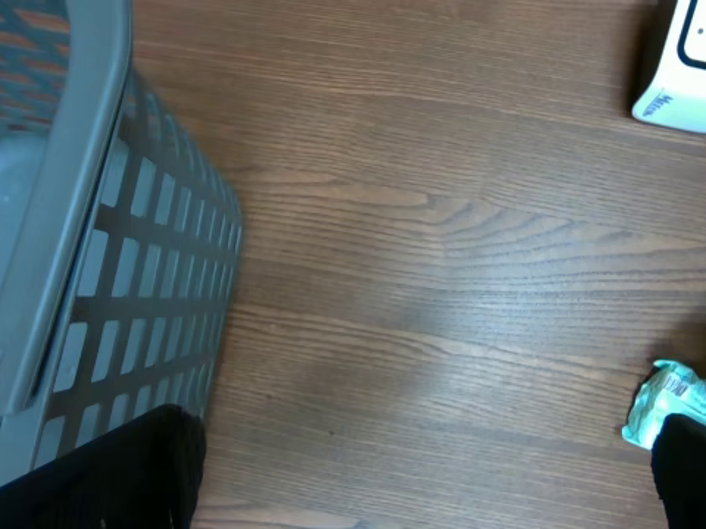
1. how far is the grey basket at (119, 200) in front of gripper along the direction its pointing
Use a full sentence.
For the fingertips to be even with the grey basket, the arm must advance 11.0 cm.
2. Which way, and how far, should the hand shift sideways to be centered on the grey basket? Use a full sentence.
Centering the tool tip on the grey basket calls for a sideways translation of 12.1 cm left.
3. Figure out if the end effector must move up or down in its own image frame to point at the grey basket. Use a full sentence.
To face the grey basket head-on, the arm should shift in its camera frame up.
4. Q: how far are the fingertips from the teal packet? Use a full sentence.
The straight-line distance between the gripper tips and the teal packet is 37.1 cm.
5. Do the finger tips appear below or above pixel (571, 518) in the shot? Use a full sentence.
In the shot, the finger tips are above pixel (571, 518).
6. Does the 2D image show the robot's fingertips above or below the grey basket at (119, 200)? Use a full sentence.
The robot's fingertips appear below the grey basket at (119, 200) in the 2D image.
